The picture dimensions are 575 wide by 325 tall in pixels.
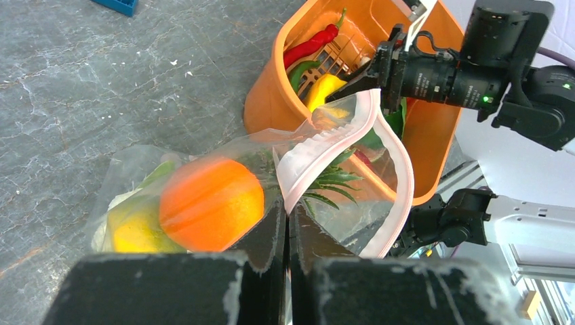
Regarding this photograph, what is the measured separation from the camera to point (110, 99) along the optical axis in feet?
1.203

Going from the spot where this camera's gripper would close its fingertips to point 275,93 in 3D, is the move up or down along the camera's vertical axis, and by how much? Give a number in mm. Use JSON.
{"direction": "up", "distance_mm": 95}

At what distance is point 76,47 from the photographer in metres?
0.361

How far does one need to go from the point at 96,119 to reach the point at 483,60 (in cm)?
44.1

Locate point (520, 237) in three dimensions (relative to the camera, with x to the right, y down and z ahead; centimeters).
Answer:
(33.1, 10.7, 42.1)

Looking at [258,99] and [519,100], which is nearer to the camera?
[519,100]

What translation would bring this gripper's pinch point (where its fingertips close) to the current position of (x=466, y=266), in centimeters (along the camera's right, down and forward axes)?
(2.2, -0.7, -11.6)

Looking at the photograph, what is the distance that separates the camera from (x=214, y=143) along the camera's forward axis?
41.9cm

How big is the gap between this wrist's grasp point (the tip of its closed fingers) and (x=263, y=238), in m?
0.061

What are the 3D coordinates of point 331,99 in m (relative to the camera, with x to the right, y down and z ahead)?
(0.057, -0.093, 0.423)

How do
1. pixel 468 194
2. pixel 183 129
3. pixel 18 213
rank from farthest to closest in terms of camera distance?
pixel 468 194, pixel 183 129, pixel 18 213

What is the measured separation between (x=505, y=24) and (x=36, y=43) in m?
0.504

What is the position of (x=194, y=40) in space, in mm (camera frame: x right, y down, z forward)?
(-148, -185, 440)

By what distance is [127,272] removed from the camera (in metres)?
0.032

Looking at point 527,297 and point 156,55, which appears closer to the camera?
point 156,55

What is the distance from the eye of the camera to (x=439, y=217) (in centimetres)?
50.8

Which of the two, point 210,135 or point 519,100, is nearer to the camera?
point 519,100

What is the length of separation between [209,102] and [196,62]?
64 millimetres

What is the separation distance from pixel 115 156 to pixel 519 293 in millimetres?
906

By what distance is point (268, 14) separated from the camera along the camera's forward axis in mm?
522

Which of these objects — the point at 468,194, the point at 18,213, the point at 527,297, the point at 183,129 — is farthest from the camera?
the point at 527,297

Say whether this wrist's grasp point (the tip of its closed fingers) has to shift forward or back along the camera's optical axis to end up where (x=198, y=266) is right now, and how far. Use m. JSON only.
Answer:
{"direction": "back", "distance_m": 0.116}

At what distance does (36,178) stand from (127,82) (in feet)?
0.499

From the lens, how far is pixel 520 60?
0.932ft

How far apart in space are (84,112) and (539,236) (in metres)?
0.620

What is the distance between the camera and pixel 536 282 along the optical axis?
741 millimetres

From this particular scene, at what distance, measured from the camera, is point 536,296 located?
0.725 metres
